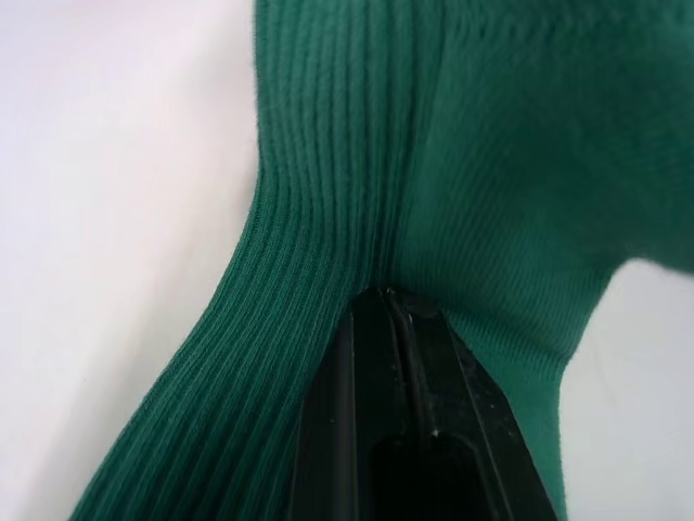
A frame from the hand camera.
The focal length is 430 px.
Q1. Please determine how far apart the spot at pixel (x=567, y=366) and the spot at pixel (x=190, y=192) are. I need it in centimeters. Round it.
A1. ~11 centimeters.

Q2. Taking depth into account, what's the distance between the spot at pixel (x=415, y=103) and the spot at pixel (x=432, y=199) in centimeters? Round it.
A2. ~2 centimeters.

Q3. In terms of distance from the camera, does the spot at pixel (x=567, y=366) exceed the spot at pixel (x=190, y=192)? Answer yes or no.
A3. No.

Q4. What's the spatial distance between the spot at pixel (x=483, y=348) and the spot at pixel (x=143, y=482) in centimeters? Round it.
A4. ~7 centimeters.

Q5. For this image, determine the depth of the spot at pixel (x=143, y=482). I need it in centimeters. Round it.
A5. ~7 centimeters.

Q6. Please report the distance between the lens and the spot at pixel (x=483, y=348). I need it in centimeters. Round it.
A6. ~9 centimeters.

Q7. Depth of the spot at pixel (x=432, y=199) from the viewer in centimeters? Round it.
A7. ~8 centimeters.

